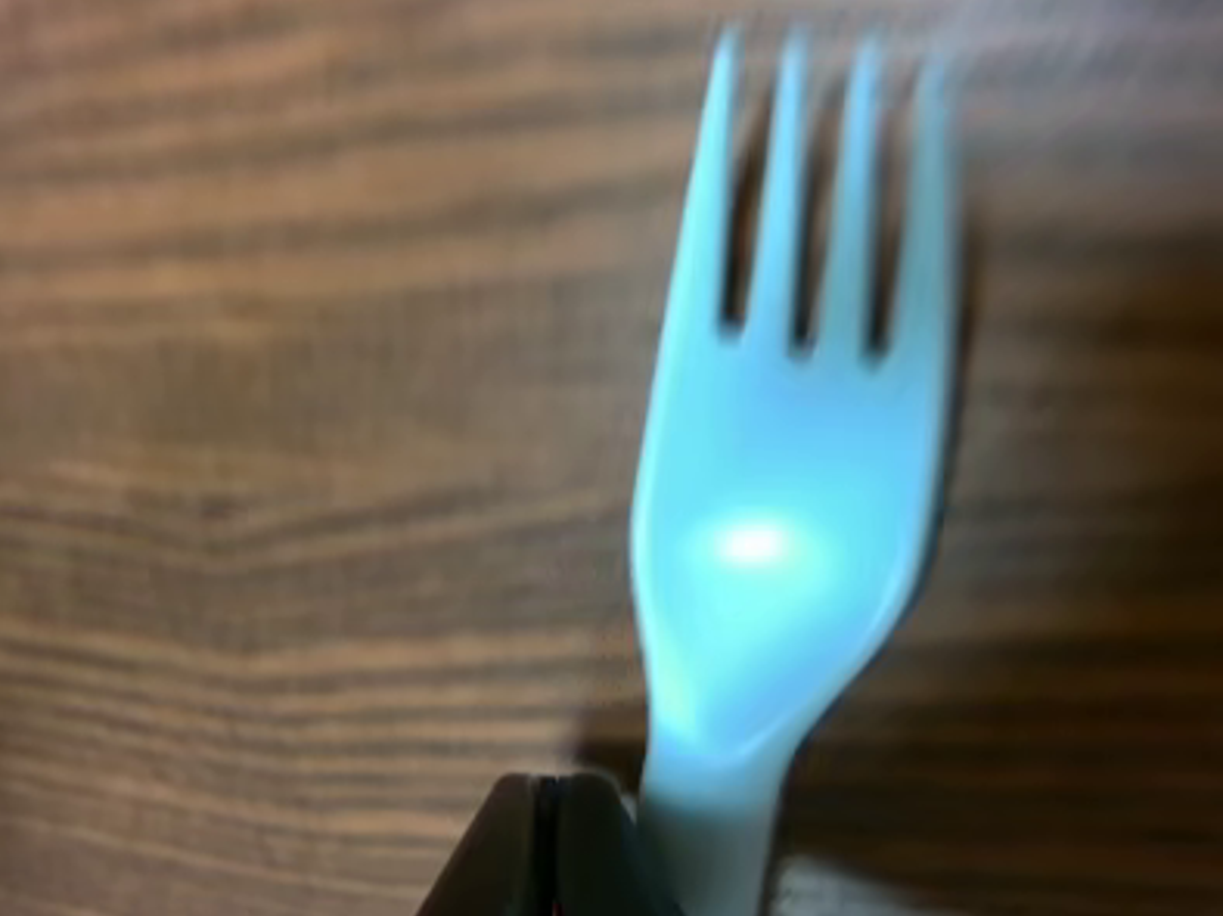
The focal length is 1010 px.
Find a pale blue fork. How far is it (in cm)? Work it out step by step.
Location: (783, 516)
Edge pixels: (639, 492), (930, 537)
Span in pixels = sqrt((930 - 639)^2 + (537 - 492)^2) = 294 px
Physical span ≈ 2.6 cm
Distance = focal length * physical span / span in pixels = 1010 * 2.6 / 294 = 8.9 cm
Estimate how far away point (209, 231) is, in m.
0.112
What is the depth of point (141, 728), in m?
0.131
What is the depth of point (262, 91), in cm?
10.5
